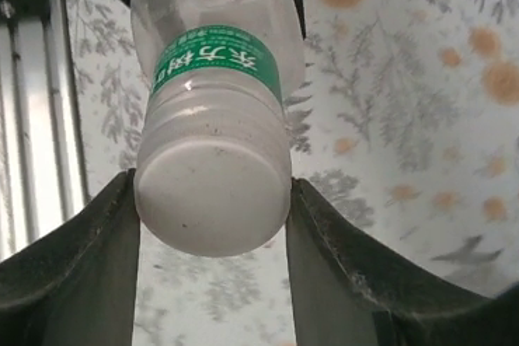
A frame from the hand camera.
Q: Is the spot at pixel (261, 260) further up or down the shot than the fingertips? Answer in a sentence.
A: The spot at pixel (261, 260) is further down in the shot.
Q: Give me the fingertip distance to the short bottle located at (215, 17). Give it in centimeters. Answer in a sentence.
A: The straight-line distance between the gripper tips and the short bottle located at (215, 17) is 6.6 centimetres.
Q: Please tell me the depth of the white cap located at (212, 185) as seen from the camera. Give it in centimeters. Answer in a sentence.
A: Relative to the camera, the white cap located at (212, 185) sits at a depth of 13.3 centimetres.
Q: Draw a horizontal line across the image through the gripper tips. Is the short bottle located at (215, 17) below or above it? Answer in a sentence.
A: In the image, the short bottle located at (215, 17) is above the gripper tips.
